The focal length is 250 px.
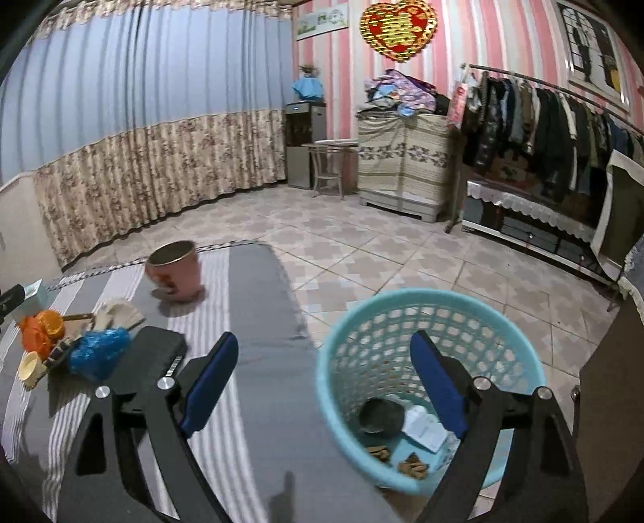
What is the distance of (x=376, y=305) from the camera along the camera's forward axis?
0.279m

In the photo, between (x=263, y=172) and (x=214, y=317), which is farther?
(x=263, y=172)

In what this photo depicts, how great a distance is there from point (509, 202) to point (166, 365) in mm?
2003

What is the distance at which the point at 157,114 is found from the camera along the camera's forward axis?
5.159ft

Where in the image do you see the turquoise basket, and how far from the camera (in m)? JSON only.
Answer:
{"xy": [346, 346], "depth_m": 0.241}

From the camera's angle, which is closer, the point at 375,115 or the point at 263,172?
the point at 375,115

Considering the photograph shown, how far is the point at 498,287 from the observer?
1097mm

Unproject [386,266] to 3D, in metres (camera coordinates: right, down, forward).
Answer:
(0.339, 0.013, 1.295)

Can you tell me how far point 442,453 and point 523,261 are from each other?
1618 millimetres

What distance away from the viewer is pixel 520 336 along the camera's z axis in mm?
220

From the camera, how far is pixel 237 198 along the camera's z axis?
2.521 meters

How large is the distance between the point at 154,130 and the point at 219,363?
248.8 centimetres

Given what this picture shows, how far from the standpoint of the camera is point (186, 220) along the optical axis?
6.579 ft

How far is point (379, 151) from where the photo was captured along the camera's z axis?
1840 millimetres

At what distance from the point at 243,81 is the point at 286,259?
216.9 centimetres

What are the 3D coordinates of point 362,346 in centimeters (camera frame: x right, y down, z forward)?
(4.7, 9.7, 27.7)

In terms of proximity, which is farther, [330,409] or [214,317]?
[214,317]

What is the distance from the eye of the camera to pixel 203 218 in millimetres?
2022

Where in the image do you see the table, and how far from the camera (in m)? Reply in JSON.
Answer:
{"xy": [258, 362], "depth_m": 0.229}
